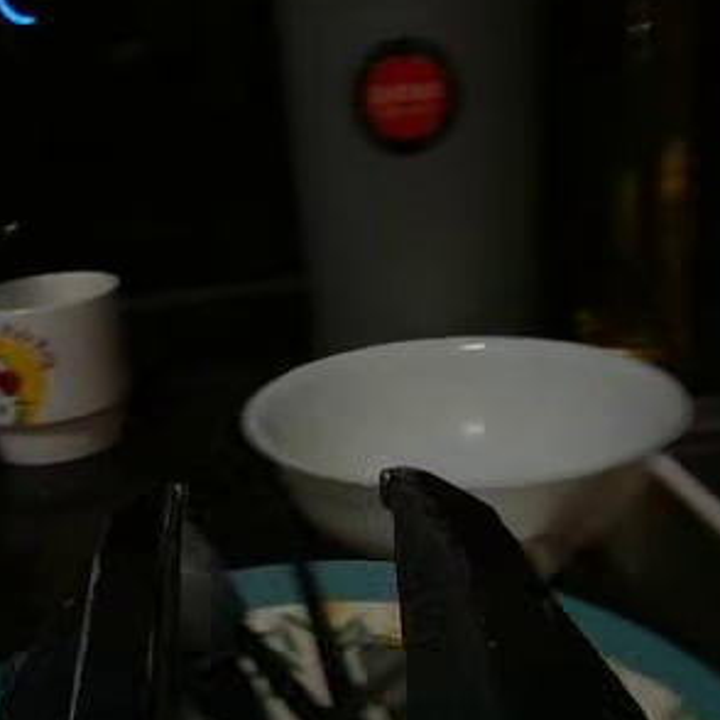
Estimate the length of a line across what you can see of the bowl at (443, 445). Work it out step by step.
Actual size ≈ 13.6 cm
Opposite edges: (247, 431), (642, 460)
Size in the image = √((642 - 247)² + (460 - 431)²) = 396 px
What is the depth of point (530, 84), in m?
0.443
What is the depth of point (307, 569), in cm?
32.1
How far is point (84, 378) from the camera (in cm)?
48.4
